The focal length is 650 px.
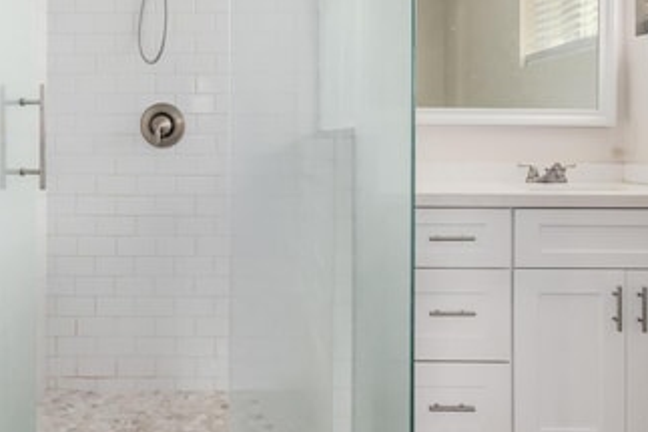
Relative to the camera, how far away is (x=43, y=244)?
249 cm

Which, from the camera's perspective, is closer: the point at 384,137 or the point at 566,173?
the point at 384,137

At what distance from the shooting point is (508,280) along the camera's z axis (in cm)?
206

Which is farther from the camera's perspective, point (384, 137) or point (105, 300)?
point (105, 300)

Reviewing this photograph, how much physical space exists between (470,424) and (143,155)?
1.51m

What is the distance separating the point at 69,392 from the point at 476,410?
1548 mm

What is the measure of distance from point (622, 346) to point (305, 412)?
1163 mm

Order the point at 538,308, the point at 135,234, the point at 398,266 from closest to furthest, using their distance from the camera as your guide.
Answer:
the point at 398,266 < the point at 538,308 < the point at 135,234

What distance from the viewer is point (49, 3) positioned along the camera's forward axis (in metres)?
2.40

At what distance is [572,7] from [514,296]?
1.19 meters

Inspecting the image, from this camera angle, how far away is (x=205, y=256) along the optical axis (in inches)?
103

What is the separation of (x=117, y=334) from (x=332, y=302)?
4.98 feet

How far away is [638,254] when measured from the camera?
2.10 metres

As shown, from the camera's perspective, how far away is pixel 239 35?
1273 millimetres

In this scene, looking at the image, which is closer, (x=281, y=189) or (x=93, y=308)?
(x=281, y=189)

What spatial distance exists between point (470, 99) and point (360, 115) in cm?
132

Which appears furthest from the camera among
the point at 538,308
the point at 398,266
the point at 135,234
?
the point at 135,234

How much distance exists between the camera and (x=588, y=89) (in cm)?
258

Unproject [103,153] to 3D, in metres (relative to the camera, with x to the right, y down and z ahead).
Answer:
(-0.90, -0.25, 2.52)

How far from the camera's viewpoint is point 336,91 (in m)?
1.31

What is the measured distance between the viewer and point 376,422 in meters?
1.34

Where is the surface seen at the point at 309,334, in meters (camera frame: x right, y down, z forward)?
(-0.03, 0.24, 1.37)

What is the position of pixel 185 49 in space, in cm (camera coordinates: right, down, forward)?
(-56, -67, 251)
